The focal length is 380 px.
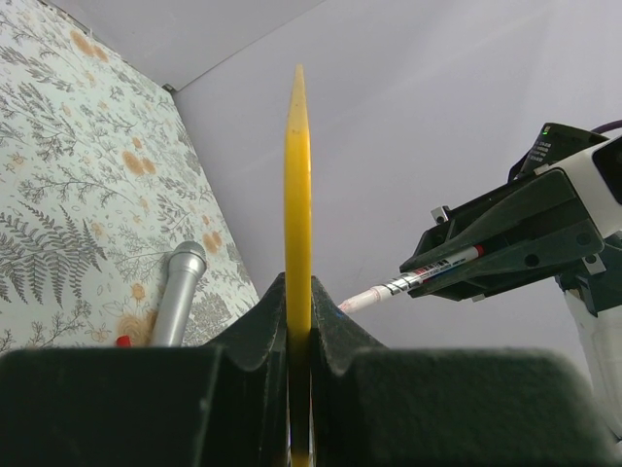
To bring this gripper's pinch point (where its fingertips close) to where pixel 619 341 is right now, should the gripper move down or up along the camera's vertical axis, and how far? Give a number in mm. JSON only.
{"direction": "down", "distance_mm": 81}

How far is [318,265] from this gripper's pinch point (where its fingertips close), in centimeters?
62.9

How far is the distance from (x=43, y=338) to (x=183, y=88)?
706 millimetres

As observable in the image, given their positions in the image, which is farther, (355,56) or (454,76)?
(355,56)

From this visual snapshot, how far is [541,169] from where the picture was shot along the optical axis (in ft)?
0.86

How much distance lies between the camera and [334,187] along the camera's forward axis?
0.78 metres

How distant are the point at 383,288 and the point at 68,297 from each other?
0.28 metres

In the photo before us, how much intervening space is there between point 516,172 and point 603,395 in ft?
0.85

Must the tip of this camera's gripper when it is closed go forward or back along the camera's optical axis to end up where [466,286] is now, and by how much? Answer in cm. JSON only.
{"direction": "forward", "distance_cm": 13.0}

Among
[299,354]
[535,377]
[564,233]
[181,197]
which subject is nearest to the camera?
[535,377]

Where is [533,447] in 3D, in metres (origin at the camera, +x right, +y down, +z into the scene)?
(0.018, 0.016, 0.029)

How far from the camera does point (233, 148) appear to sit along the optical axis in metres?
0.83

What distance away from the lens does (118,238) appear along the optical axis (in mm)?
435

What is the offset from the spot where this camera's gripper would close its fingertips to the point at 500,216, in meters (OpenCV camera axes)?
(0.132, -0.032, 0.102)

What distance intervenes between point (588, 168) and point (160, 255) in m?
0.46

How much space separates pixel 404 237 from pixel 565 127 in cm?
43.6

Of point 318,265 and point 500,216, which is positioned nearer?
point 500,216

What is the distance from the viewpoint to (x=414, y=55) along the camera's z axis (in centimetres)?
74.6

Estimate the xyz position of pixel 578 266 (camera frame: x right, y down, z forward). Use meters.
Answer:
(0.190, 0.020, 0.260)

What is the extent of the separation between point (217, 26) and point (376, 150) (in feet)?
1.30

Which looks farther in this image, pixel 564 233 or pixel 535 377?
pixel 564 233

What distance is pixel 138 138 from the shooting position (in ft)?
1.93

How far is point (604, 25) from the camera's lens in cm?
67.0

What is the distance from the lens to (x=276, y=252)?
79.6 cm

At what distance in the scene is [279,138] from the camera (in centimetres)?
80.5

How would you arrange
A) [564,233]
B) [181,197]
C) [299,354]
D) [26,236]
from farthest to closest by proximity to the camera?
[181,197]
[26,236]
[564,233]
[299,354]

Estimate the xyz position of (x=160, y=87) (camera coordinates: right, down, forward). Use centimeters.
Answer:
(-31.0, -32.6, 82.4)
